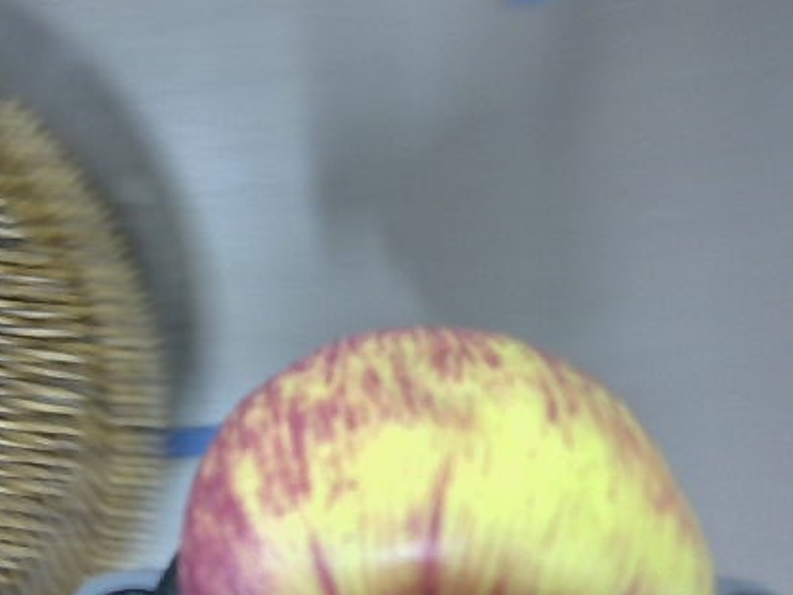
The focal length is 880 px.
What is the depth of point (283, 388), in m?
0.114
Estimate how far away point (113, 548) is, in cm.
26.9
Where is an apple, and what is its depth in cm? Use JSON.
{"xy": [431, 510], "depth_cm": 9.5}
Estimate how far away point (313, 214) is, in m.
0.255
